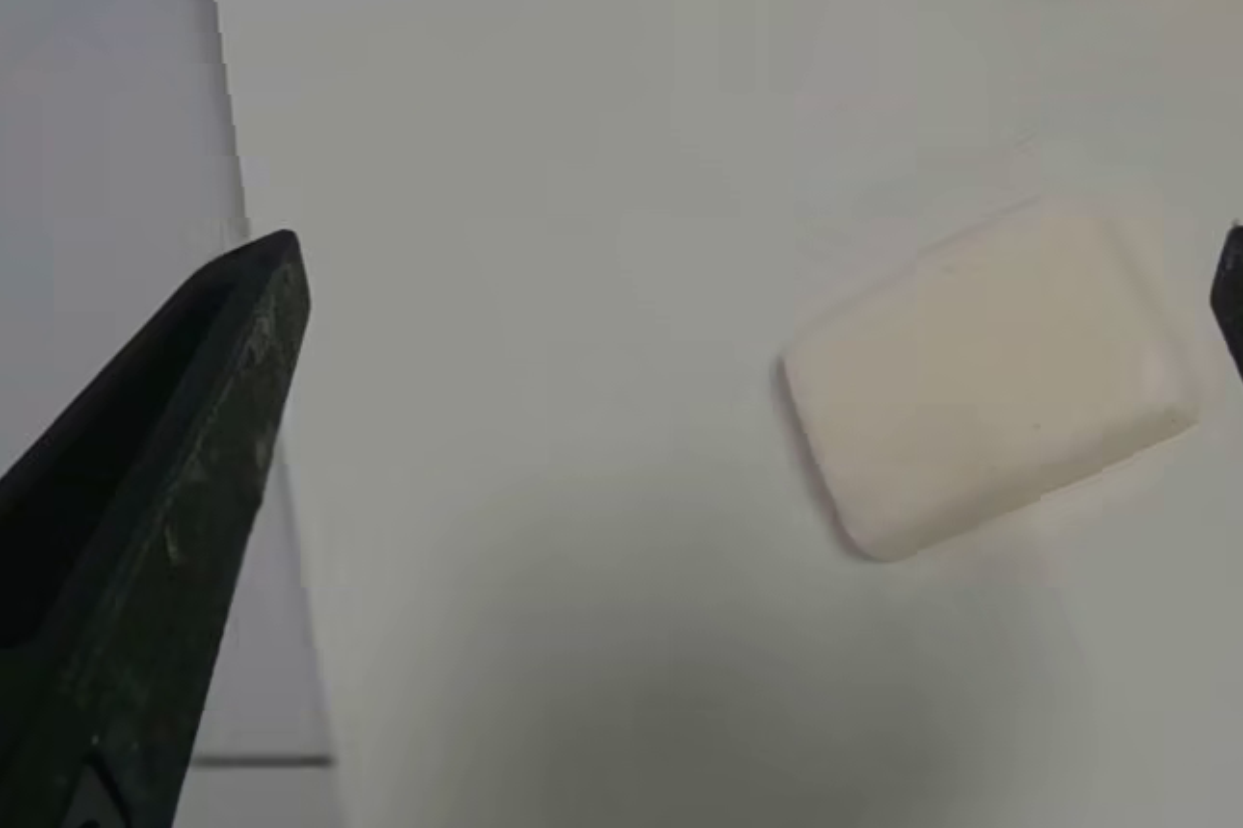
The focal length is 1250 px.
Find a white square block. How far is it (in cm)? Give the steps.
Location: (991, 378)
Edge pixels: (812, 450), (1149, 299)
Size in pixels = sqrt((1149 - 812)**2 + (450 - 299)**2) = 369 px
True size ~ 8.4 cm
Depth = focal length * true size / size in pixels = 1250 * 8.4 / 369 = 28.5 cm
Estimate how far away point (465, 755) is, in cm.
36.2
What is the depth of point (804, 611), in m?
0.32
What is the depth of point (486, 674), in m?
0.37
